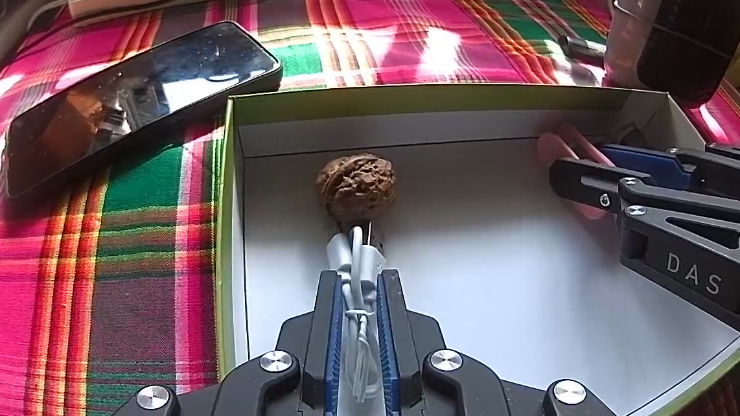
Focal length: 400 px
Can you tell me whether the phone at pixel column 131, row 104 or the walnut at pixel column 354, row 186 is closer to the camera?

walnut

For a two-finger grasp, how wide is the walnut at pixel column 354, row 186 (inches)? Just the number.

1.1

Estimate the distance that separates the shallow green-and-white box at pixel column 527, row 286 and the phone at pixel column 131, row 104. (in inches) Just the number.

7.9

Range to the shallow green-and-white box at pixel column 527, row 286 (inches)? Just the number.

5.6

